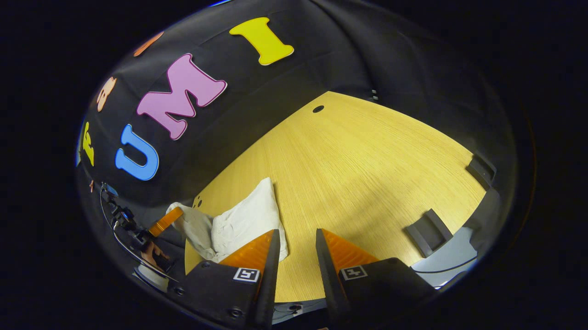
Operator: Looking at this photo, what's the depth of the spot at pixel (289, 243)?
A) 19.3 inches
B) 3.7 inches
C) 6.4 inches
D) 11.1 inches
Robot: D) 11.1 inches
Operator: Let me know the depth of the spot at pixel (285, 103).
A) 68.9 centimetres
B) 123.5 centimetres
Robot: A) 68.9 centimetres
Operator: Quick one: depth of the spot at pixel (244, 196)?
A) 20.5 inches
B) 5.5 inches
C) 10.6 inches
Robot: A) 20.5 inches
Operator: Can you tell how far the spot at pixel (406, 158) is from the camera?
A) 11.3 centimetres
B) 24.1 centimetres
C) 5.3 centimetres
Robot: B) 24.1 centimetres
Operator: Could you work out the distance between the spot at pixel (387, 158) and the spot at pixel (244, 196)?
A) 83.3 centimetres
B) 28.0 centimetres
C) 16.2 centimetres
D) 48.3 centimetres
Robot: D) 48.3 centimetres
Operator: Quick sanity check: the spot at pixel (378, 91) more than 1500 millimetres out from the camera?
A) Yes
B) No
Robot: B) No
